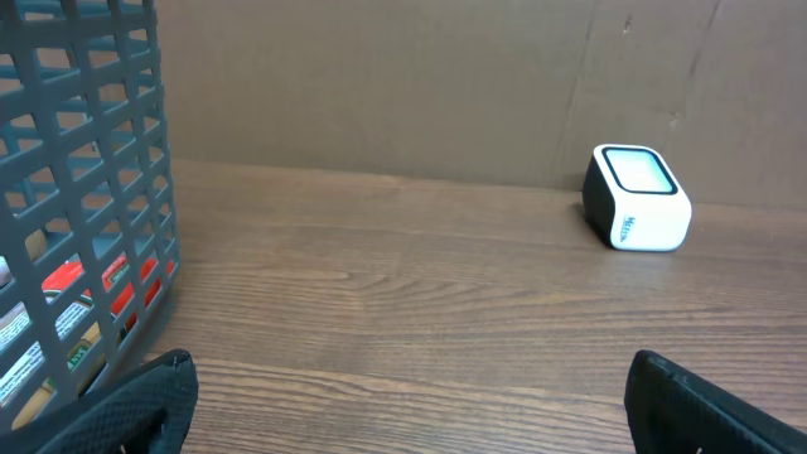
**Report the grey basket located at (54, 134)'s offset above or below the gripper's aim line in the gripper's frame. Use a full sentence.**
For the arm to point straight at the grey basket located at (54, 134), its up/down shift in the gripper frame is 1.3 inches up.

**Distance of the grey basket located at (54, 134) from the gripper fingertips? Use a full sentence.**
Right now, the grey basket located at (54, 134) is 7.2 inches from the gripper tips.

